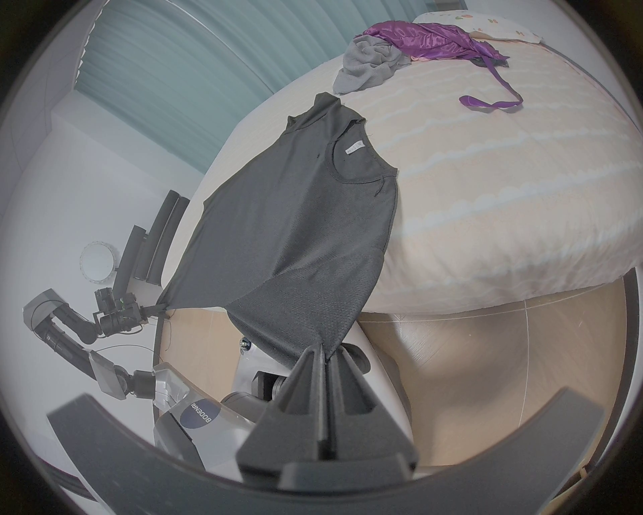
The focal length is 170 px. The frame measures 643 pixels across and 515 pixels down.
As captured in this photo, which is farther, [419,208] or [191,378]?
[191,378]

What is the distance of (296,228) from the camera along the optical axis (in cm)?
22.4

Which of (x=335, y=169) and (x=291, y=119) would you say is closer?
(x=335, y=169)

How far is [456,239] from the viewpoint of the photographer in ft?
0.45

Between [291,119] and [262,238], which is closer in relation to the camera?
[262,238]

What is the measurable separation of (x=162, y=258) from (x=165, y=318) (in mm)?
774

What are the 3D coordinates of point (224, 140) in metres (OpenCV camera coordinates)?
(-1.166, -1.401, 1.679)

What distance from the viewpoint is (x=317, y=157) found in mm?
281

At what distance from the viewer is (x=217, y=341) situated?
993 mm

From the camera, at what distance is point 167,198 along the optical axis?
1.73 m

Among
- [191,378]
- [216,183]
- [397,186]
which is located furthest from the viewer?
[191,378]

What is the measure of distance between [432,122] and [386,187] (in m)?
0.14

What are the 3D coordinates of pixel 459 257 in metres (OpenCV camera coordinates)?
(0.131, 0.000, 0.138)

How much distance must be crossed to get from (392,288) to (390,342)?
16.05 inches

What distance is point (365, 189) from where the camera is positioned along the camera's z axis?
0.680 ft

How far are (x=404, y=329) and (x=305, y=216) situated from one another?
47.7cm

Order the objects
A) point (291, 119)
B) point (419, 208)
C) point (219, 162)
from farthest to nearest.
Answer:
point (219, 162), point (291, 119), point (419, 208)

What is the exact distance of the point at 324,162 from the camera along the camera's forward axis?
0.857ft

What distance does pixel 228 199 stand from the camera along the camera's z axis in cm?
45.3

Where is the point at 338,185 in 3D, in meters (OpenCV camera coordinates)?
(0.025, -0.100, 0.230)

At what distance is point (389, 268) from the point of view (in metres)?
0.18

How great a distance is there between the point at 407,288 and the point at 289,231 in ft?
0.54

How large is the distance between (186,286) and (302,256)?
1.357 feet
